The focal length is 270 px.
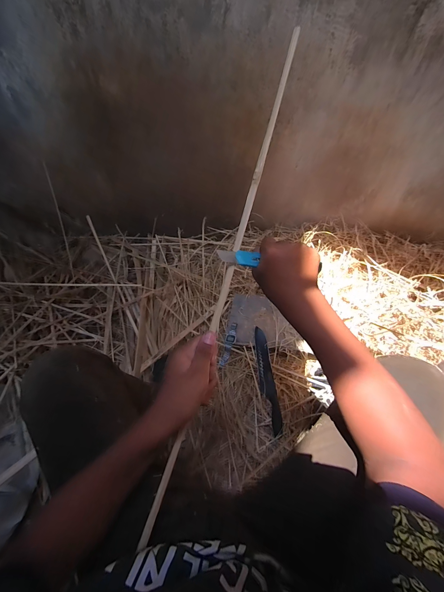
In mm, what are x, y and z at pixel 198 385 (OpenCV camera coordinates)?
(-28, 107, 318)

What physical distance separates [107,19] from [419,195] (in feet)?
3.432

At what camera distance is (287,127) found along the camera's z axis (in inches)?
32.71

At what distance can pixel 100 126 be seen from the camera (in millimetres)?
924

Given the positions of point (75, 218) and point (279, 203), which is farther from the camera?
point (75, 218)

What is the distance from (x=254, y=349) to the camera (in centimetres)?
79.6

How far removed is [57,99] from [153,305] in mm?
740

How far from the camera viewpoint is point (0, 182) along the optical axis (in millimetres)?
1209

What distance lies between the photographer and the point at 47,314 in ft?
3.158

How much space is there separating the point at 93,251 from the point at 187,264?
0.484m

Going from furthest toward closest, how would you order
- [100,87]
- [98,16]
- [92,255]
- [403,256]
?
1. [92,255]
2. [403,256]
3. [100,87]
4. [98,16]

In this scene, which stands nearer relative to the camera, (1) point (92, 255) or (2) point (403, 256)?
(2) point (403, 256)

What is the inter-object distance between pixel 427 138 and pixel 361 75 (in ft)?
0.885

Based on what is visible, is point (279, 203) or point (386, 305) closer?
point (386, 305)

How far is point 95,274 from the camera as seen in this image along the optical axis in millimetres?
1131

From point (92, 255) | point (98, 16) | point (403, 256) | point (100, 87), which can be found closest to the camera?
point (98, 16)

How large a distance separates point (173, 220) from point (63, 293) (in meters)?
0.533

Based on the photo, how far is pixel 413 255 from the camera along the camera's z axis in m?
0.984

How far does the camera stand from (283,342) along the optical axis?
76.5 cm

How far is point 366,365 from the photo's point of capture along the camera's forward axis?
0.316 m

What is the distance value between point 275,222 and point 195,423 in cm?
78.2

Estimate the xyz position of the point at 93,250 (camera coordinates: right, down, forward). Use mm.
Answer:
(-590, -211, 1215)

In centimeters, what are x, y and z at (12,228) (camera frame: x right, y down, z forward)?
(-103.5, -33.2, 130.9)
